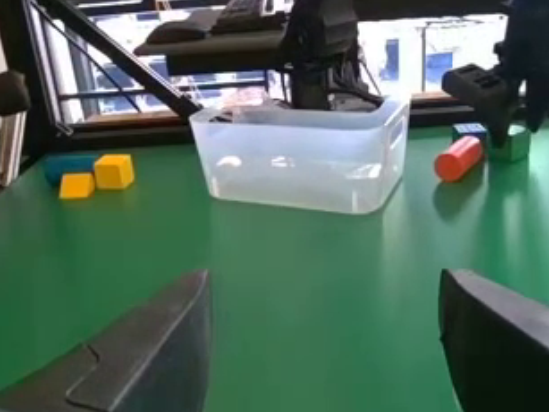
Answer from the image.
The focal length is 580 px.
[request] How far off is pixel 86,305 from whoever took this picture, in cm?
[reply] 43.1
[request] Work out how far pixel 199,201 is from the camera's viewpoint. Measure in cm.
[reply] 58.9
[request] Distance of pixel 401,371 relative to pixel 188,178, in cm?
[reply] 37.4
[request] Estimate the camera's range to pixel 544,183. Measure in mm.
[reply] 562
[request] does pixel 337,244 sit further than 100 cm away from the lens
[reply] no
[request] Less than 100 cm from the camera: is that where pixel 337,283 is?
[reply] yes
